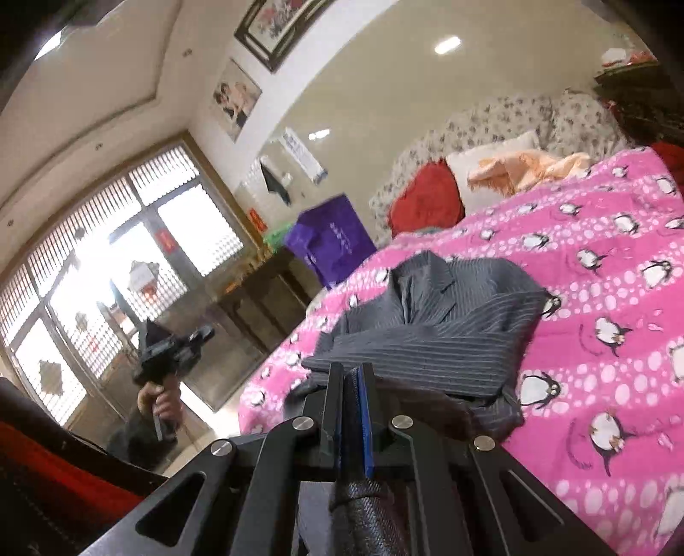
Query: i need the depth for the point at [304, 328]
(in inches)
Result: Close to 32.0 in.
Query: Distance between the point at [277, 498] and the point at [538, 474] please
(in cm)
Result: My estimate is 23.8 cm.
